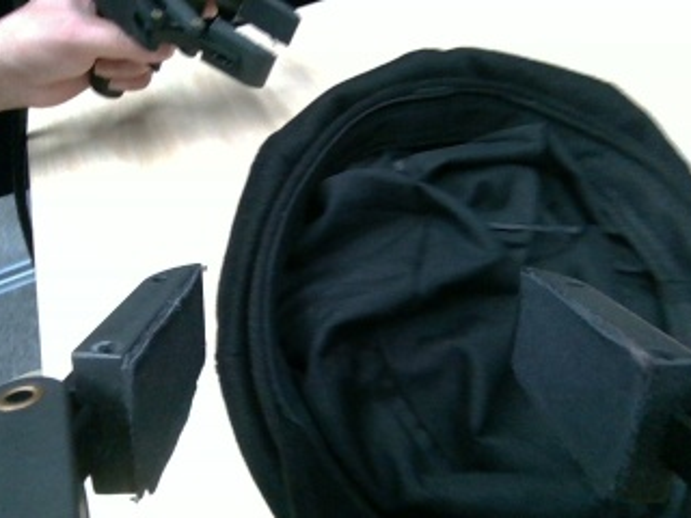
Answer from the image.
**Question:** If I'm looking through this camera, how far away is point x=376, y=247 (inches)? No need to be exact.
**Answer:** Close to 7 in.

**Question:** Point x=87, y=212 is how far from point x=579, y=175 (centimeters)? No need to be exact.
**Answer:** Around 29 cm.

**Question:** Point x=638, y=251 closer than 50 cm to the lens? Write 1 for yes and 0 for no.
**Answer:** 1

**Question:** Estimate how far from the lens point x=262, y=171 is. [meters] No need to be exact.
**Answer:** 0.19 m.

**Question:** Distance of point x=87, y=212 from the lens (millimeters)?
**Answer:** I'd estimate 300 mm.

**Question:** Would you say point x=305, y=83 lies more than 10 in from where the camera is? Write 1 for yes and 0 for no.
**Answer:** 1

